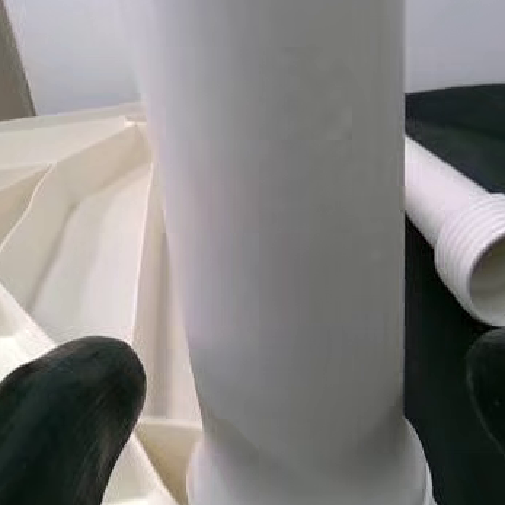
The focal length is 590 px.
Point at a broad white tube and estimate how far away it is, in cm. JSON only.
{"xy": [454, 214], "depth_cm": 24.0}
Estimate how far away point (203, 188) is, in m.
0.08
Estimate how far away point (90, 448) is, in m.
0.08
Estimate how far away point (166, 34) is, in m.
0.07
